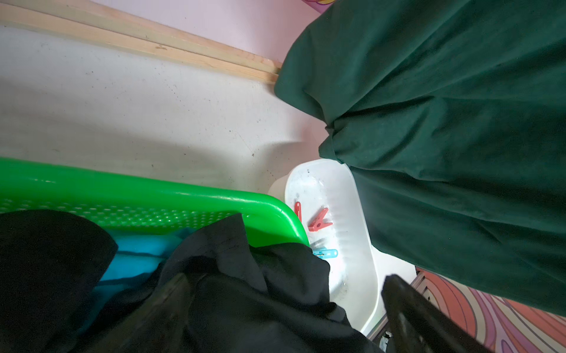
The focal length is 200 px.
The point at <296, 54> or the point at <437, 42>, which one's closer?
point at <437, 42>
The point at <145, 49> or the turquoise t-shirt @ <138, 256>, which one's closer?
turquoise t-shirt @ <138, 256>
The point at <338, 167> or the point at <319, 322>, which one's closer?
point at <319, 322>
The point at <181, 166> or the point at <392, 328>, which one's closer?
point at <392, 328>
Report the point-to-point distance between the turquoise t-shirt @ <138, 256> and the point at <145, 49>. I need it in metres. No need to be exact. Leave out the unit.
0.20
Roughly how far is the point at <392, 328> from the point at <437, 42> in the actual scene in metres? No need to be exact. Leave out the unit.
0.19
